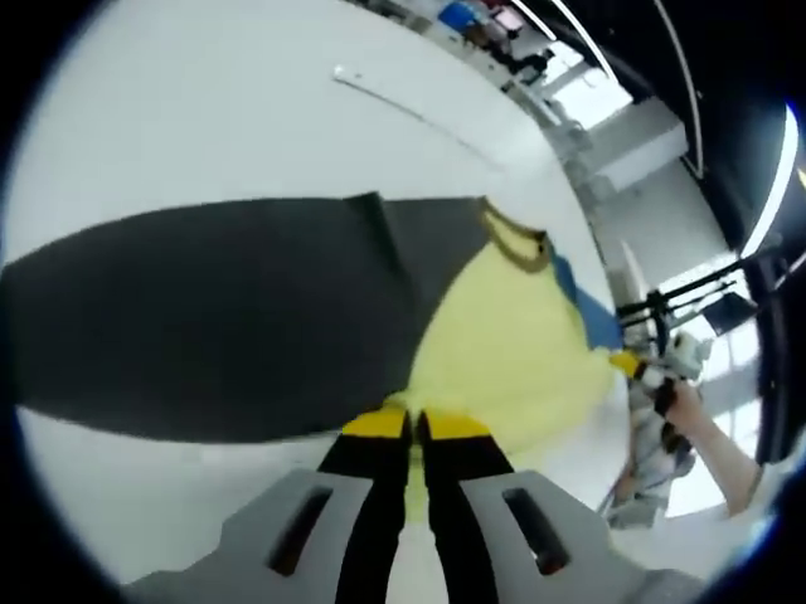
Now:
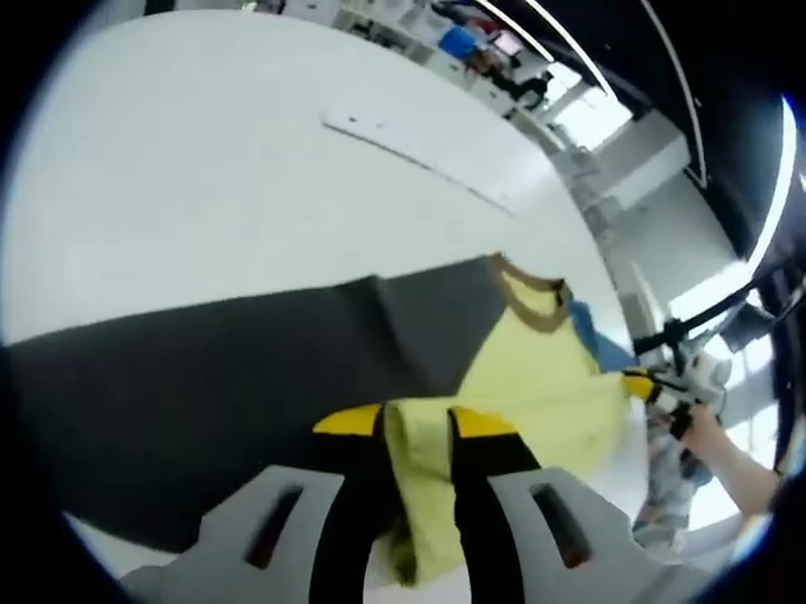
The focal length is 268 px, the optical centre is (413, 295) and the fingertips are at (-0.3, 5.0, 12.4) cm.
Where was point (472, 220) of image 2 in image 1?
[461, 169]
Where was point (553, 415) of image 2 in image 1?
[534, 358]
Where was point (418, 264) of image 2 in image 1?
[413, 194]
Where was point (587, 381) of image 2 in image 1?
[569, 332]
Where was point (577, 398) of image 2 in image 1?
[558, 346]
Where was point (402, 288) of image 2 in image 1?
[398, 210]
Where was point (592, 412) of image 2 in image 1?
[574, 367]
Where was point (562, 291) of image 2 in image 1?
[543, 241]
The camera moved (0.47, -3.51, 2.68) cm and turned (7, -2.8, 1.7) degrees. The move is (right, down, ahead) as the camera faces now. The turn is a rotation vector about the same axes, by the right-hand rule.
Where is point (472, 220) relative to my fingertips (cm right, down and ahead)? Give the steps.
In image 1: (461, 169)
Lens distortion: too large to triangulate
Depth ≈ 26.6 cm
Right of the camera ≈ 6.2 cm
Down from the camera ≈ -7.8 cm
Offset = (right, down, depth) - fingertips = (6.2, -7.8, 26.6) - (-0.3, 5.0, 12.4) = (6.5, -12.8, 14.2) cm
Would the fingertips close on that exact spot? no
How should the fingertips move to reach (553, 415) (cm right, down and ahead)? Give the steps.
In image 1: (534, 358)
Lens distortion: too large to triangulate
Depth ≈ 19.7 cm
Right of the camera ≈ 12.5 cm
Down from the camera ≈ 10.7 cm
Offset = (right, down, depth) - fingertips = (12.5, 10.7, 19.7) - (-0.3, 5.0, 12.4) = (12.8, 5.7, 7.3) cm
Would the fingertips close on that exact spot? no
